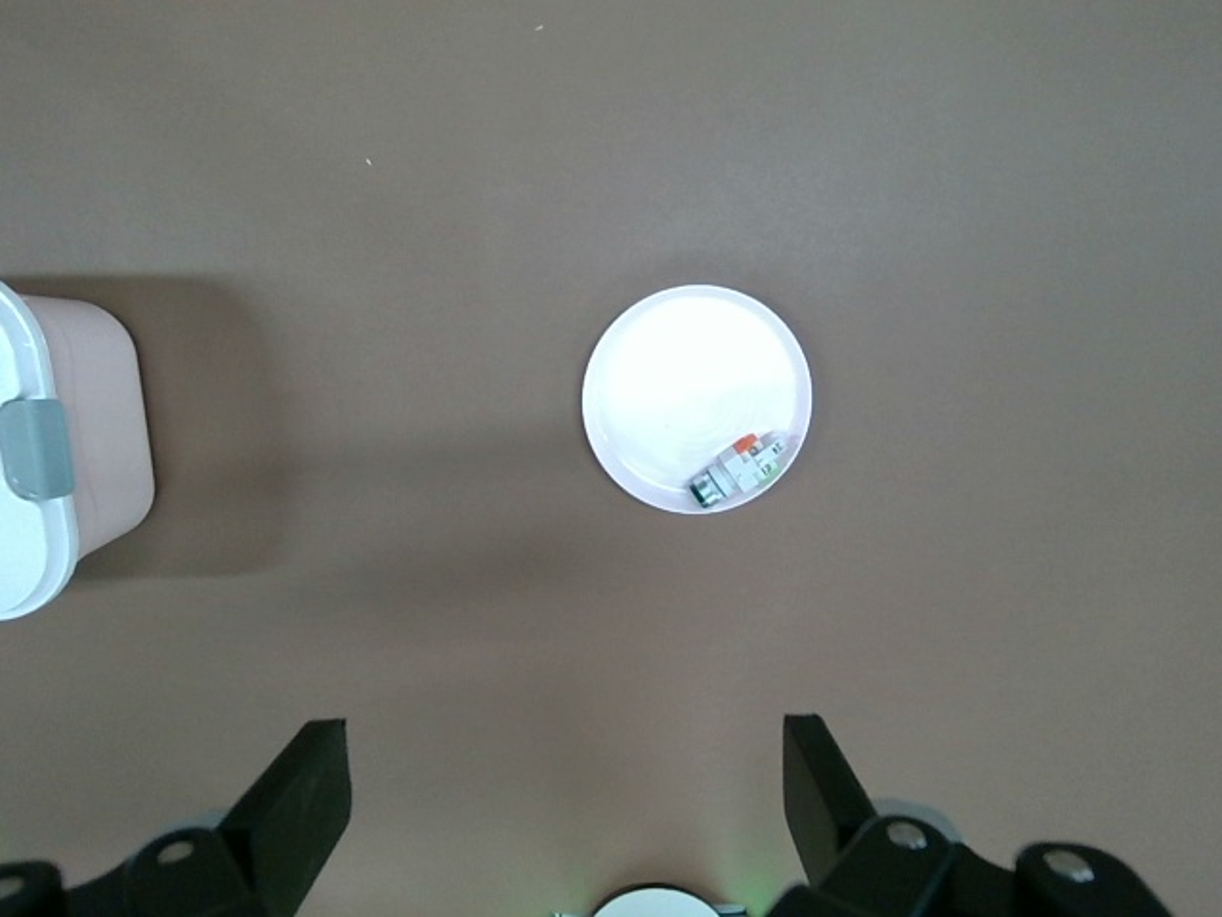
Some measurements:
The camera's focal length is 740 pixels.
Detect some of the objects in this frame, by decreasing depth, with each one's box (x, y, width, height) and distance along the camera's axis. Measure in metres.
white round object: [582, 285, 231, 229]; 0.604 m
white plastic container: [0, 285, 155, 334]; 0.506 m

